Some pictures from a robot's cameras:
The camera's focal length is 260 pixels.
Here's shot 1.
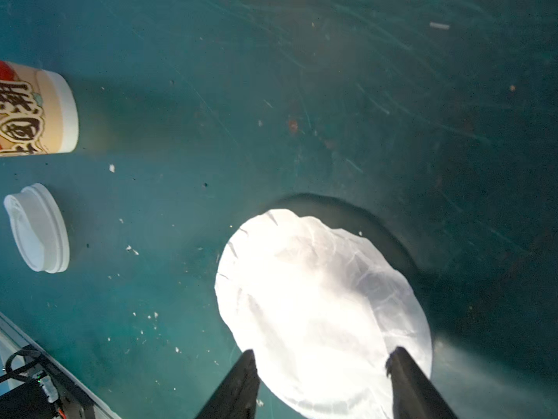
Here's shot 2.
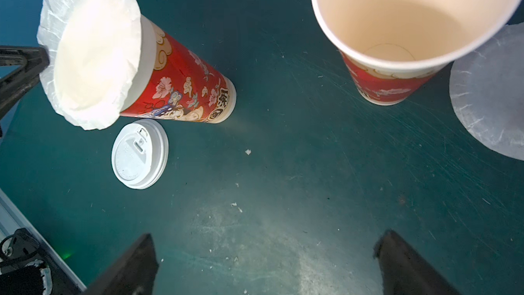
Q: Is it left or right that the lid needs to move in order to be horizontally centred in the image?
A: right
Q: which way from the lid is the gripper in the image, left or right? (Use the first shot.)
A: right
